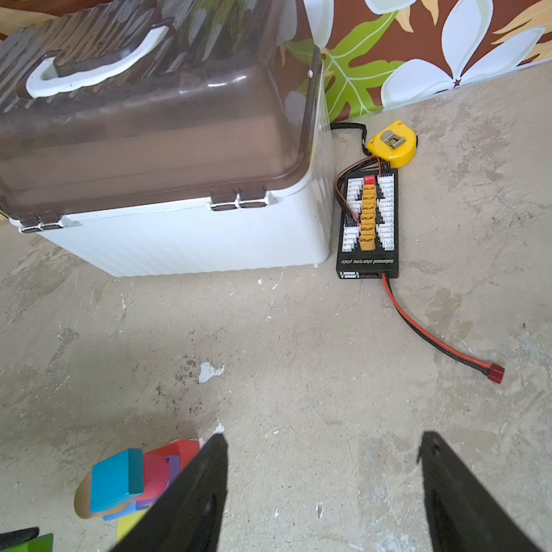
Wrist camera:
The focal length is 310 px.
Q: Should an alarm that triggers when the blue block at (118, 484) is right of the gripper in the camera view stay silent?
A: Yes.
Q: Which direction, left or right, do you sweep the blue block at (118, 484) to get it closer to the gripper, as the camera sees it?
A: Right.
Q: Plotting raw top-origin pixel (x, y) centers on a standard y-up chart, which point sits nearer the chart's top, the blue block at (118, 484) or the brown lid at (198, 123)?
A: The blue block.
